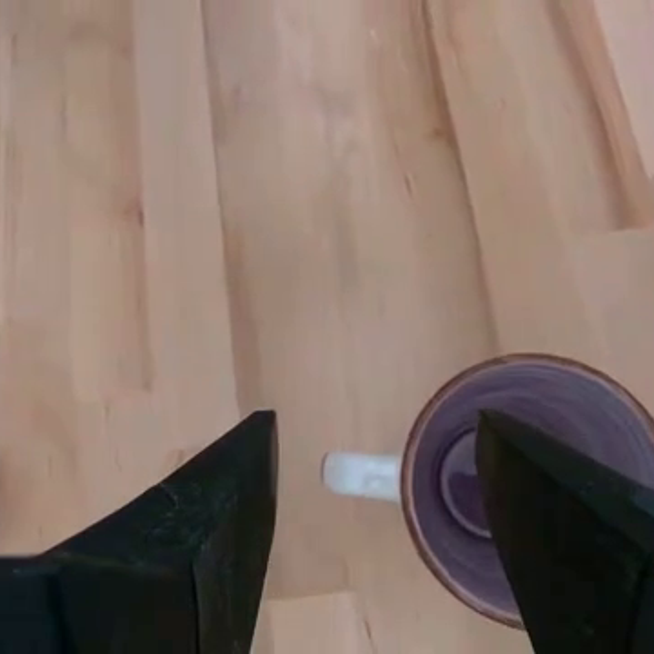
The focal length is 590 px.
Q1. To bring the mug at (x=544, y=389) and the gripper together by moving only the mug at (x=544, y=389), which way should it go in the camera view: right or left?
A1. left

Q2. Which way would a fan aimed from the pale handle at (x=362, y=475) at the mug at (x=544, y=389) push the air, right or left as seen by the camera?
A2. right

